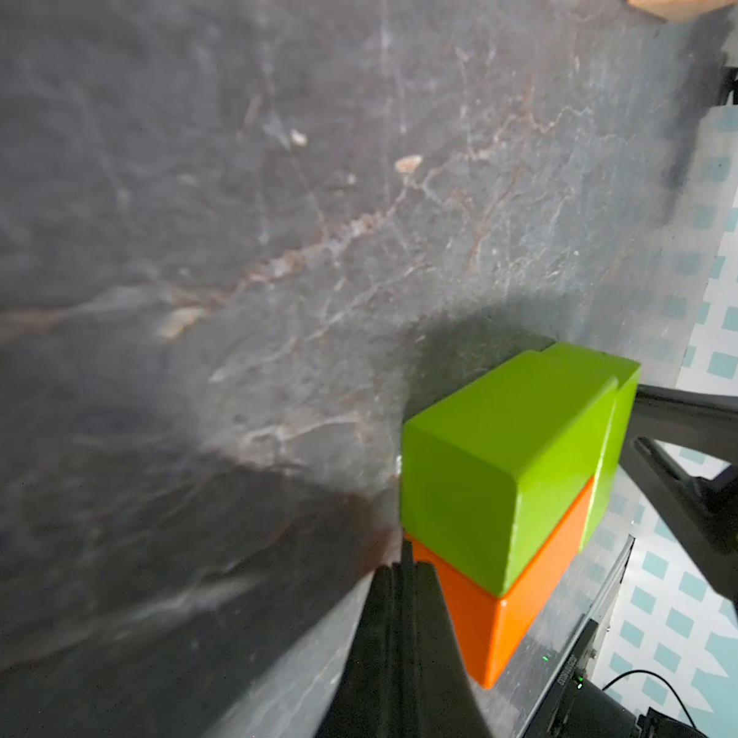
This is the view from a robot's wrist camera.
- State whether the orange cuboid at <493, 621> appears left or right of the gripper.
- right
